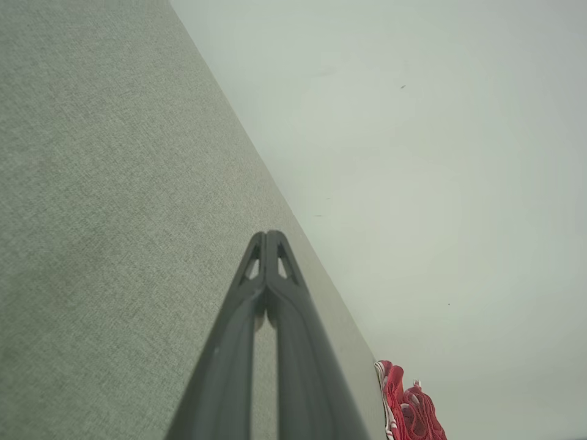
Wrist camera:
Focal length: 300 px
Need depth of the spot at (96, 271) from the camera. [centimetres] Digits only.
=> 14.6
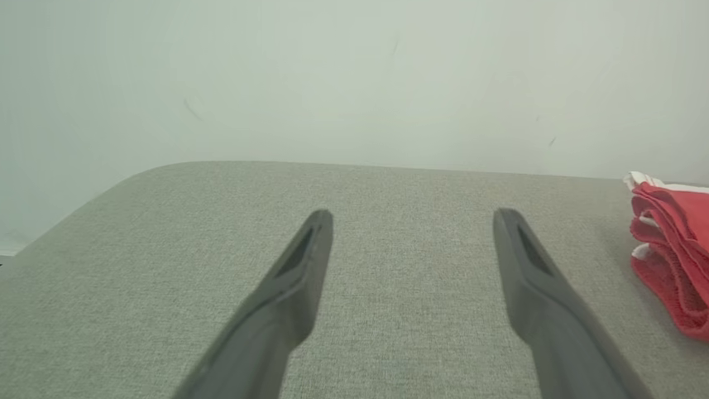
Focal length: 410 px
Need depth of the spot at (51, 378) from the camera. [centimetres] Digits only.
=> 24.3
